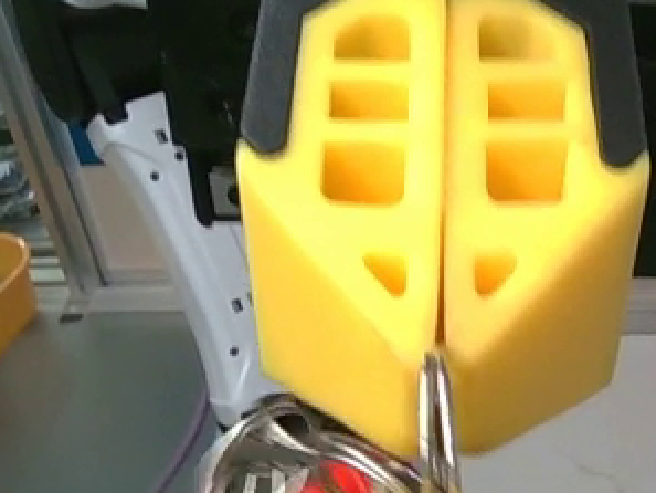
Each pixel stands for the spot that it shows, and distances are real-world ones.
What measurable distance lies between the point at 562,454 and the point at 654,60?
55.1cm

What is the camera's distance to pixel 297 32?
118 mm

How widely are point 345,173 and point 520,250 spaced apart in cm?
2.4

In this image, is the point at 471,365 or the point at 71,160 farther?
the point at 71,160

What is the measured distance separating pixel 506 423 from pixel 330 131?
0.040 m

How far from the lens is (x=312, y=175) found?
101mm

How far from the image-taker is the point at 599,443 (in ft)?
2.150

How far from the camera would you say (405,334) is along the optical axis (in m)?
0.087

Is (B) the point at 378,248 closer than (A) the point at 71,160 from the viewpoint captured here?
Yes

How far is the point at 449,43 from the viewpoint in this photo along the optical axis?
11.5 centimetres

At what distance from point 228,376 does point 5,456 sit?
1.003ft

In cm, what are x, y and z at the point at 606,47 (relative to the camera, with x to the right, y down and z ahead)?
(3.7, -2.6, 11.2)

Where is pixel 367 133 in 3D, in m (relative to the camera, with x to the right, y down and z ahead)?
(0.005, -0.013, 0.104)

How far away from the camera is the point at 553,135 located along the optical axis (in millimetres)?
102

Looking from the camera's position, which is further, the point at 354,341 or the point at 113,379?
the point at 113,379

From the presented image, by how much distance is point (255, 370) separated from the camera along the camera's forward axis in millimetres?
510

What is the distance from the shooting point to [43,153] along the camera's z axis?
0.805 meters

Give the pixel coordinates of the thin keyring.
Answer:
(438, 447)
